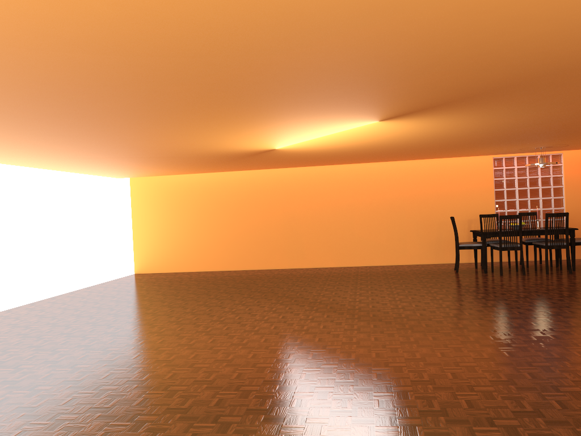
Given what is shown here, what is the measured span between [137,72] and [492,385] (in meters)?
2.46

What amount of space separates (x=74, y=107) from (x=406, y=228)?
6285mm

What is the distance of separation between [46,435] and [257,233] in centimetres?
658

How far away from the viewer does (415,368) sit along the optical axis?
3.02m

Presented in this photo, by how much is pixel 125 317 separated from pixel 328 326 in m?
2.15

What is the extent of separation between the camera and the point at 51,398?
281 cm

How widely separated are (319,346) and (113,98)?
2166 millimetres

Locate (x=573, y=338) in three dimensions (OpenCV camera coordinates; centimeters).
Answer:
(198, 84, 352)

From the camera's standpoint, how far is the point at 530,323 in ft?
13.1

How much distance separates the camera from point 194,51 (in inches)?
88.8

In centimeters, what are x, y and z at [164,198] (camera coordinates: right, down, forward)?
(-228, -35, 908)

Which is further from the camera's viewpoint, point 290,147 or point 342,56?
point 290,147

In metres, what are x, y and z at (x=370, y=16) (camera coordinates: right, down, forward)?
(0.31, -0.78, 1.94)

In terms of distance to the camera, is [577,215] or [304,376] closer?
[304,376]

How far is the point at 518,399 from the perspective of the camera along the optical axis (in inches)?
97.3

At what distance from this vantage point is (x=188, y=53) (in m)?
2.27

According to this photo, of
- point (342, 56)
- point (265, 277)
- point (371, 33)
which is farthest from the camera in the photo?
point (265, 277)

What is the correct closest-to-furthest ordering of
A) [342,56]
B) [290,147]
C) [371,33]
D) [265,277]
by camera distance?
[371,33] → [342,56] → [290,147] → [265,277]

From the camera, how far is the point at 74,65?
2.37 meters

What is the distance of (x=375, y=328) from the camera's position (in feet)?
13.4

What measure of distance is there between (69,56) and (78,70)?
0.21 metres

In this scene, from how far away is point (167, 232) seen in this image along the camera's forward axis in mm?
9079
